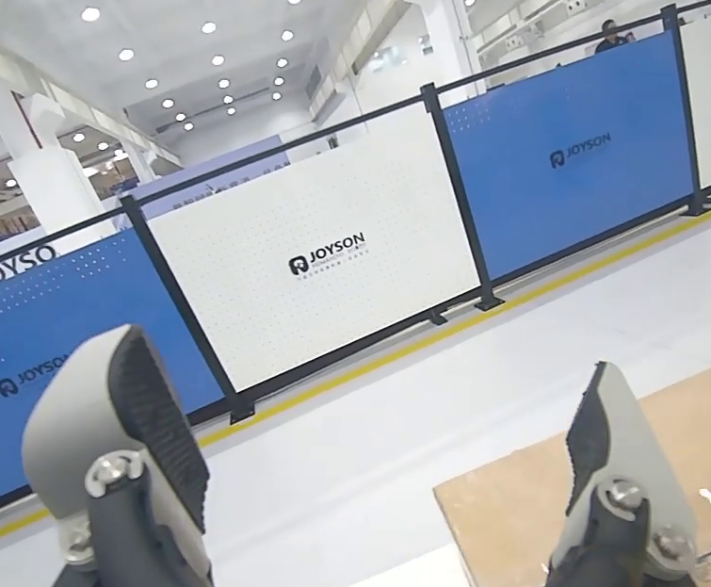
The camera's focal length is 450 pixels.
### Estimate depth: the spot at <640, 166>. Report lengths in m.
roughly 2.511 metres

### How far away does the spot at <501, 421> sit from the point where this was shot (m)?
roughly 1.539 metres

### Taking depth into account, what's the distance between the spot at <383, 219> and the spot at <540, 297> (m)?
roughly 0.921 metres

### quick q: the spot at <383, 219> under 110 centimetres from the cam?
no

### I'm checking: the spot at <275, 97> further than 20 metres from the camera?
no

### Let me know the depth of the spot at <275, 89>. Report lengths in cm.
roughly 723.5 centimetres

